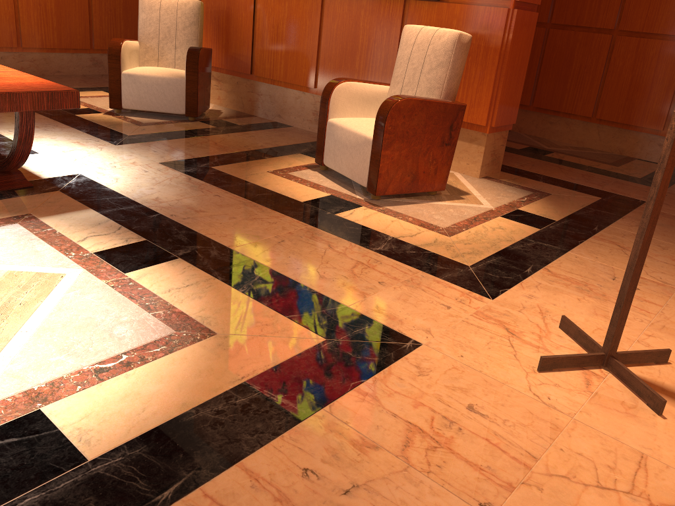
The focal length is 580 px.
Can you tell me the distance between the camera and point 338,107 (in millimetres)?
3688

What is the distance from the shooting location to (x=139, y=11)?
16.6 feet

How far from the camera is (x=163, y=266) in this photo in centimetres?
228

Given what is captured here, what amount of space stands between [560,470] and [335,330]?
801 millimetres

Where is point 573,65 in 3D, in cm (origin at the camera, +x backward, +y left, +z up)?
(-558, -226, 157)

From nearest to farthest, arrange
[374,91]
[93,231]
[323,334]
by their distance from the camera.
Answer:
[323,334] → [93,231] → [374,91]

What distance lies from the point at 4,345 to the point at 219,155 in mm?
2440

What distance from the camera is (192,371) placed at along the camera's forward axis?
5.46 ft

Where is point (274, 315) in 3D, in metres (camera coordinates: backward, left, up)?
(-2.01, 0.22, -0.30)

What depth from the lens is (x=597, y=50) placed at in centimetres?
541

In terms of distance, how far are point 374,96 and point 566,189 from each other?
1.50m

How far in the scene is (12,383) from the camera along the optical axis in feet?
5.03

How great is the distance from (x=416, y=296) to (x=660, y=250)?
1611 millimetres

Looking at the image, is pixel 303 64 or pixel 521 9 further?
pixel 303 64

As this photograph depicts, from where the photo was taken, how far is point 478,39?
12.7 feet

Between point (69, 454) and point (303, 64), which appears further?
point (303, 64)

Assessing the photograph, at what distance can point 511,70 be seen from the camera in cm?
389

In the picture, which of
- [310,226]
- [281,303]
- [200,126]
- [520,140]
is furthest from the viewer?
[520,140]

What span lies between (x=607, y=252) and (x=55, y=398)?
2563 millimetres

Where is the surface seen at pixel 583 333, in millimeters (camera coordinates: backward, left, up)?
(-2011, -848, -356)

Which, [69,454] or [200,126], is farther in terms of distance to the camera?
[200,126]

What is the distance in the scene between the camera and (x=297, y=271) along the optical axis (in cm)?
236

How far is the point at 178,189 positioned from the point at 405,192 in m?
1.28
